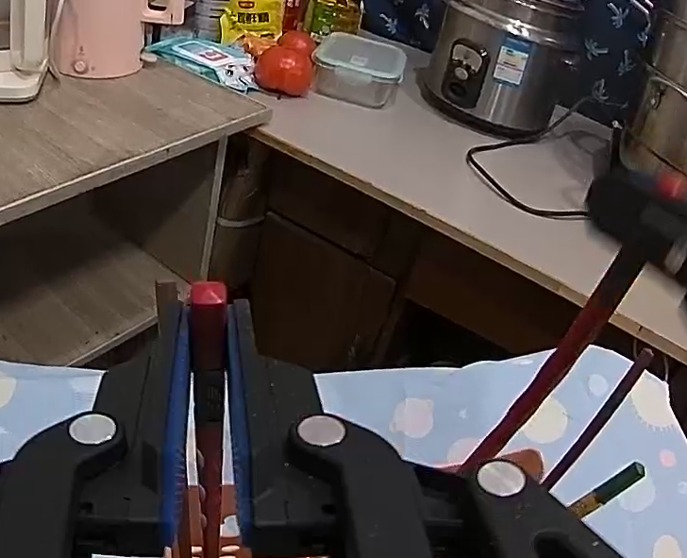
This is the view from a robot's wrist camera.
Query: How far does the surface at <385, 424> sit from the surface at <276, 217>? Roughly is fine.
Result: 600 mm
Query: Estimate the real-world distance between the surface at <177, 181> and the surface at <326, 86>. Roughly is fine.
Result: 286 mm
Query: Farther one, the surface at <326, 86> or the surface at <385, 424>?
Result: The surface at <326, 86>
Query: How far off is the surface at <495, 99> from whoever took this picture? Roughly is fine.
Result: 895 mm
Query: Work out which of the surface at <603, 391> and the surface at <177, 181> is closer to the camera.
Result: The surface at <603, 391>
